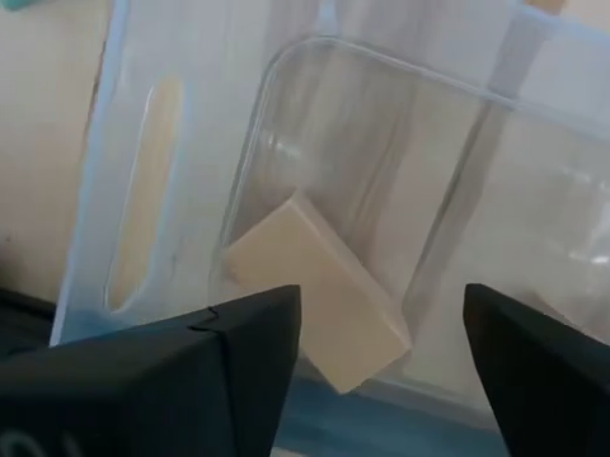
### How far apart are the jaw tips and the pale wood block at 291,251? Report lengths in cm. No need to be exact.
4

